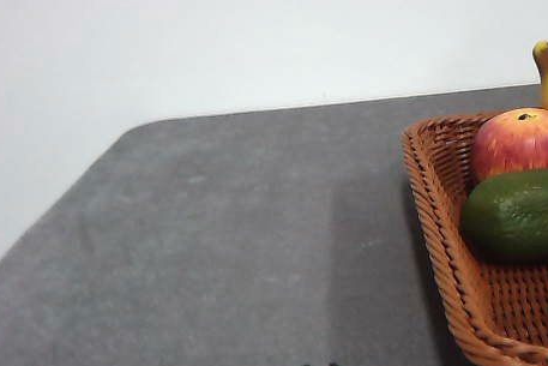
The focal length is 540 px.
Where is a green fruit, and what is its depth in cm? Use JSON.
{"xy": [525, 216], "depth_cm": 31.7}
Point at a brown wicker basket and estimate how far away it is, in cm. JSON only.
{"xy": [501, 309], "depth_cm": 31.2}
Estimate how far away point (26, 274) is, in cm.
41.6
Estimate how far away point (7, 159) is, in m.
0.745
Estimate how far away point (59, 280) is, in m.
0.403
